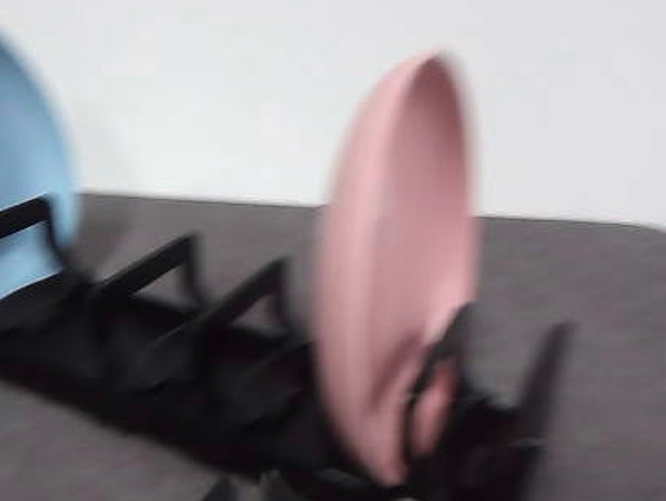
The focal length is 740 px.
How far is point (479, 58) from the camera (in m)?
0.669
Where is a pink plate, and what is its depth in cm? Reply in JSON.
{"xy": [399, 239], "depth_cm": 37.7}
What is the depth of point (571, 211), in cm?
73.5
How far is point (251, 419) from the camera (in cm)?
38.9
